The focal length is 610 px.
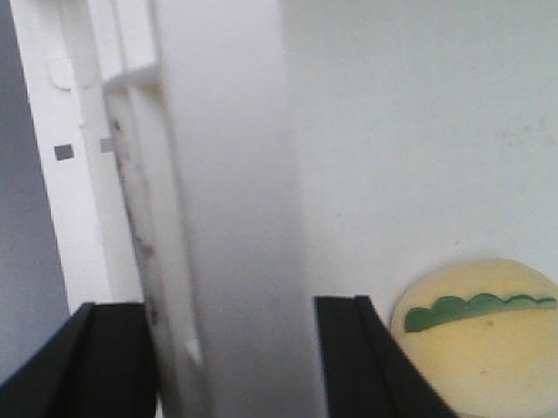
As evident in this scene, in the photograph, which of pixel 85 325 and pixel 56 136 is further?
pixel 56 136

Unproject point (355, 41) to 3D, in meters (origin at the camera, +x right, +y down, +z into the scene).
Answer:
(0.040, -0.088, 0.326)

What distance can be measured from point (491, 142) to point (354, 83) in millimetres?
95

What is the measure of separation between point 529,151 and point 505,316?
12.3 cm

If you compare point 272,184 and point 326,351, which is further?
point 326,351

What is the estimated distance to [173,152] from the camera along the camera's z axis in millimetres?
61

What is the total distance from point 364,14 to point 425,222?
119 mm

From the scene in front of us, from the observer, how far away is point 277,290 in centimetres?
6.4

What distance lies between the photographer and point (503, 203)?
0.37m

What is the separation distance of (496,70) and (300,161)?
5.18 inches

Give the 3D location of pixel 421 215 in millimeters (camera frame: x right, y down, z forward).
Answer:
(79, 4, 352)

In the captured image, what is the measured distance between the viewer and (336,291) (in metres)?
0.34

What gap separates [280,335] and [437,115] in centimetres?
30.6

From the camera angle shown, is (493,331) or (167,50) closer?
(167,50)

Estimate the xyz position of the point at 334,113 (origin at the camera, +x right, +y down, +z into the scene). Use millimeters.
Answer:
(29, -50, 326)

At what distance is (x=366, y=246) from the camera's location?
34.1cm

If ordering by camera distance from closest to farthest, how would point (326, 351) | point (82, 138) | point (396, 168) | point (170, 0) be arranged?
1. point (170, 0)
2. point (326, 351)
3. point (82, 138)
4. point (396, 168)

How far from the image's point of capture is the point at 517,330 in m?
0.30

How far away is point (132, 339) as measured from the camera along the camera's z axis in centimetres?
9.4

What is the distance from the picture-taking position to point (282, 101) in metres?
0.06

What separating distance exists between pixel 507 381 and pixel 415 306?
0.173 ft

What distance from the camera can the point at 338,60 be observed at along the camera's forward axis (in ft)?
1.06

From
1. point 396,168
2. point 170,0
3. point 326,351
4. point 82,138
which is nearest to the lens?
point 170,0
